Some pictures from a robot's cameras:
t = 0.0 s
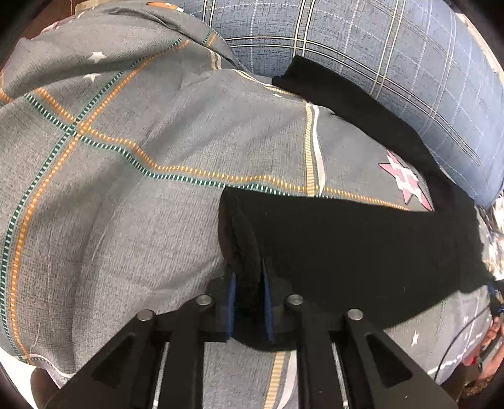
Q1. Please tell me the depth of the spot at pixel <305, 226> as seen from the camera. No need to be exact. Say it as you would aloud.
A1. fourteen centimetres

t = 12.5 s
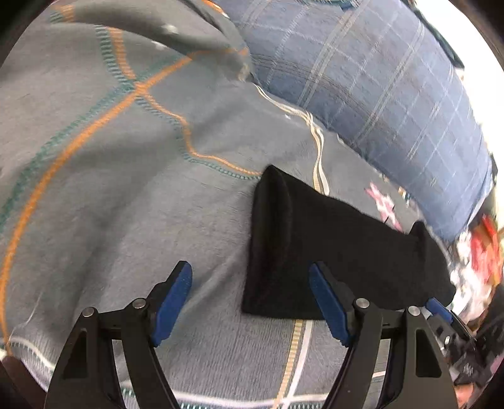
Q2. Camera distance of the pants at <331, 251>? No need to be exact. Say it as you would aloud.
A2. sixteen centimetres

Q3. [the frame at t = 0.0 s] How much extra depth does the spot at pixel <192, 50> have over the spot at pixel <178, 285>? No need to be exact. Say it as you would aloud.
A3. five centimetres

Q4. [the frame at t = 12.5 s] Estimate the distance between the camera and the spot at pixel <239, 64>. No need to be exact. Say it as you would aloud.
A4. twenty-three centimetres

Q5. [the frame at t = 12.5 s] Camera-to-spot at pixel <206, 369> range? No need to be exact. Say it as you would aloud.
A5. nine centimetres

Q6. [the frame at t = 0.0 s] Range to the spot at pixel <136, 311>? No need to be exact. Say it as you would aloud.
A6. ten centimetres

